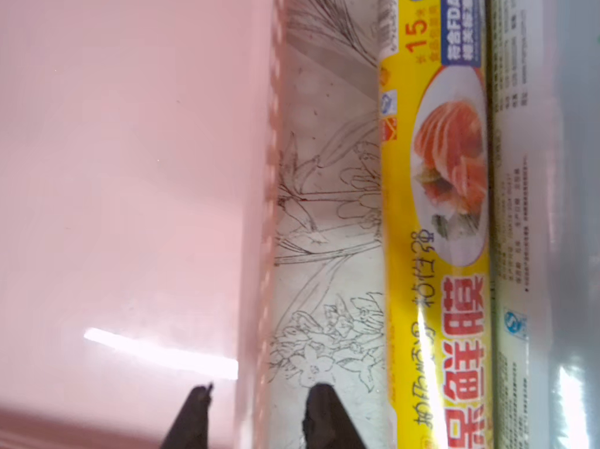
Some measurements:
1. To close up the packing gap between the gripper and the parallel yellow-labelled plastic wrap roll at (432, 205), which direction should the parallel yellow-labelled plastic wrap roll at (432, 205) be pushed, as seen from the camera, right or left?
left
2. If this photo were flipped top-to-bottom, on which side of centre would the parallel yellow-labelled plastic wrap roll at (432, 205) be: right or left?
right
